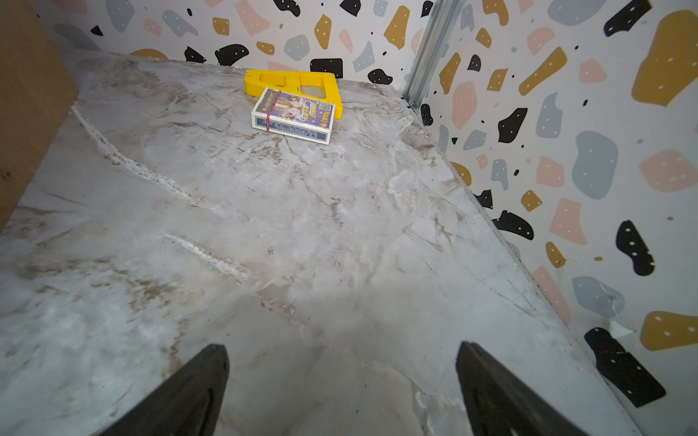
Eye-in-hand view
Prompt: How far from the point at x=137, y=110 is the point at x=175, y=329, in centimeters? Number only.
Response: 22.9

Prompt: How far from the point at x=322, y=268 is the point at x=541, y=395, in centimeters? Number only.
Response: 17.2

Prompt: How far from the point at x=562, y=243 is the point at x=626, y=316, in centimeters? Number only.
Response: 7.3

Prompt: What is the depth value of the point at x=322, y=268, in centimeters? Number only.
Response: 19.0

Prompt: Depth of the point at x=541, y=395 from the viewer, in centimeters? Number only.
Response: 16.6

